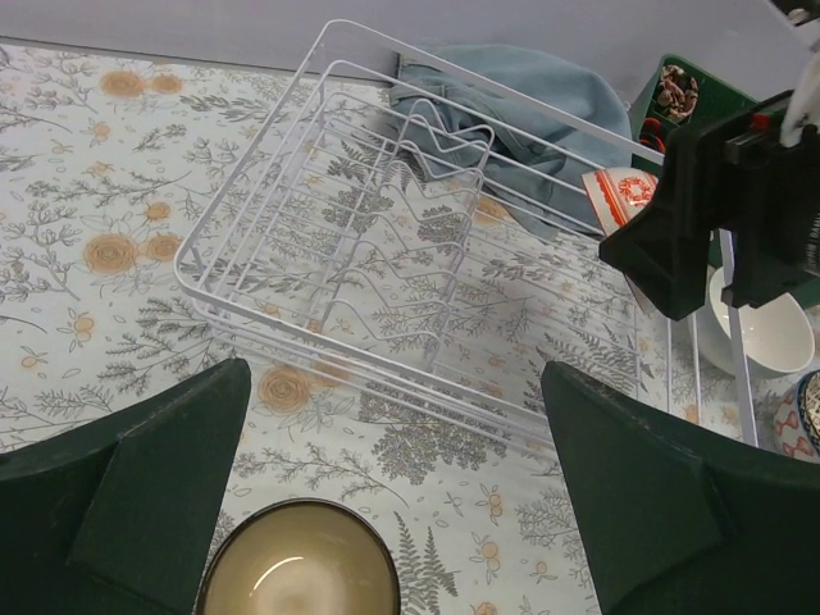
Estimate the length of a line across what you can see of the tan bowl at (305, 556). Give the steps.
Physical size ~ 10.0 cm
Edges: (215, 557), (390, 557)
Size in pixels = 390 - 215 = 175 px
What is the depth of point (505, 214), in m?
0.545
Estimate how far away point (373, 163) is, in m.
0.530
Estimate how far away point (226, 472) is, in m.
0.131
